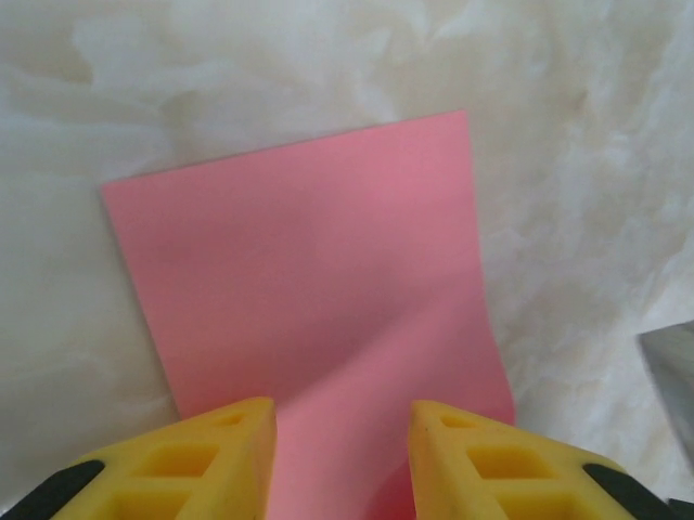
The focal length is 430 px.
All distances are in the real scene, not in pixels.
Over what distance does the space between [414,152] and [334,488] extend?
0.094m

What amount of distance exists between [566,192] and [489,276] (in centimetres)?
4.7

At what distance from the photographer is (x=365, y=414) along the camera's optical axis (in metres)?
0.119

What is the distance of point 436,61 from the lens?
11.1 cm

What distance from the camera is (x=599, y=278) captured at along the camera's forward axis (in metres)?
0.175

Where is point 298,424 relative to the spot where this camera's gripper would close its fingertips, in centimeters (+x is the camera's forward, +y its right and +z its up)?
(1.3, -1.1, -0.6)

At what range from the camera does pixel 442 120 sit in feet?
0.380

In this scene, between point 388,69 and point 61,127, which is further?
point 388,69

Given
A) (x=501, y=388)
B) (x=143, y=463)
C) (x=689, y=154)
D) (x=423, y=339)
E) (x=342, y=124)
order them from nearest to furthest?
1. (x=143, y=463)
2. (x=342, y=124)
3. (x=423, y=339)
4. (x=501, y=388)
5. (x=689, y=154)

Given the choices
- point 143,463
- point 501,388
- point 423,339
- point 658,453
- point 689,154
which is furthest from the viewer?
point 658,453

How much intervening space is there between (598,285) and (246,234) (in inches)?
6.02

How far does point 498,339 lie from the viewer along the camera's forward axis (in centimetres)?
14.5

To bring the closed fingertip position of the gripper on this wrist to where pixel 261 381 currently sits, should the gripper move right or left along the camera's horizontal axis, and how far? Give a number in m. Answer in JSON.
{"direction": "left", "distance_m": 0.019}

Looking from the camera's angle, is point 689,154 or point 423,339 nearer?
point 423,339

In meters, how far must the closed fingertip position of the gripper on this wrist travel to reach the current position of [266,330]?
0.026

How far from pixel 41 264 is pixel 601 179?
0.593 feet

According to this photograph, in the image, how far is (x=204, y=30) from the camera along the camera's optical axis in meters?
0.080

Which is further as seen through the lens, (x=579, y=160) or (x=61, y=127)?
(x=579, y=160)

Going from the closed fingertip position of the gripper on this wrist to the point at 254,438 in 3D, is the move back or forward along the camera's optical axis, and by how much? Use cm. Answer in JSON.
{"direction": "back", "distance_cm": 1.9}

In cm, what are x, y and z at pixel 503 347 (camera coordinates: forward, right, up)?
(14.8, 5.7, -2.9)

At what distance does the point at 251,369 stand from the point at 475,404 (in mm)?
84

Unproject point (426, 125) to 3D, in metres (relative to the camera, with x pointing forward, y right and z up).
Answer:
(0.113, 0.023, 0.037)

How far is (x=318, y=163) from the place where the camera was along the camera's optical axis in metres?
0.098

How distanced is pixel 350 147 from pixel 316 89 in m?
0.015

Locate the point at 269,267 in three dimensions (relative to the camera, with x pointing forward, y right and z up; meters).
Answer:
(0.096, -0.016, -0.001)

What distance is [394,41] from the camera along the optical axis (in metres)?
0.103

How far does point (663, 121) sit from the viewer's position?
0.598 feet
